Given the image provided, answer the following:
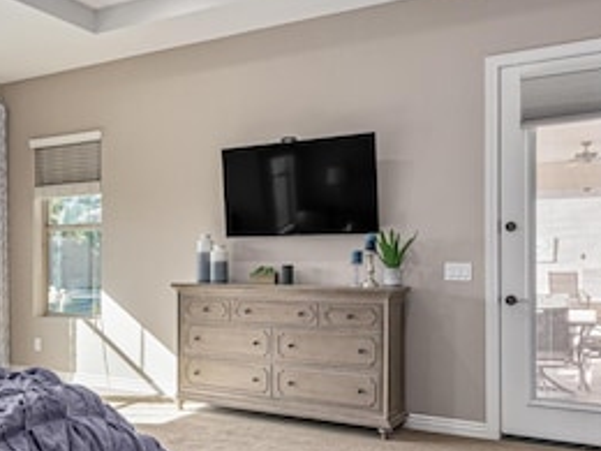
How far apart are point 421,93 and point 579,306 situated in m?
1.62

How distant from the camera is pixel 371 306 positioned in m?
4.53

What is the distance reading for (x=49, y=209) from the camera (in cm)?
622

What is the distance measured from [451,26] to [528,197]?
1202mm

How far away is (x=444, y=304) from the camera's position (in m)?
4.72

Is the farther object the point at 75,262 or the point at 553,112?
the point at 75,262

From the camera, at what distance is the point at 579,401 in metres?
4.40

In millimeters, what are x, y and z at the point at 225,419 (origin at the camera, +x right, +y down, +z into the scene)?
(-549, 1373, 4865)

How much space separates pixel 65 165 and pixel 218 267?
192 cm

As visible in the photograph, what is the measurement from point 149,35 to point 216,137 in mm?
920

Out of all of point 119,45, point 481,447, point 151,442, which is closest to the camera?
point 151,442

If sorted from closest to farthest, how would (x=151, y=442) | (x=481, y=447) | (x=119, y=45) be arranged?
(x=151, y=442), (x=481, y=447), (x=119, y=45)

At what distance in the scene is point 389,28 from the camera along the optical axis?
495 centimetres

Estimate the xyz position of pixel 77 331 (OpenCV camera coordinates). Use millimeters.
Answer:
(-1991, 947, 5933)

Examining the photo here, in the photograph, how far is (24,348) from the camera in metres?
6.14

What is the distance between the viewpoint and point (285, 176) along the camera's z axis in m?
5.10

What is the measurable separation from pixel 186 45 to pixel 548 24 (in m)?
2.56

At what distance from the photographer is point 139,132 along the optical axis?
18.7 feet

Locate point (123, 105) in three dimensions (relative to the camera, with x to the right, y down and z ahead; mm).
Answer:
(-1512, -1012, 5780)

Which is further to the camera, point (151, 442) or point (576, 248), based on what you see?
point (576, 248)

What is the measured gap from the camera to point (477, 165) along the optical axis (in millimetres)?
4680

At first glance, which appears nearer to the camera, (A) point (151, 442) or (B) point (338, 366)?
(A) point (151, 442)

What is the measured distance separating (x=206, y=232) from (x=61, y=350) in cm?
184
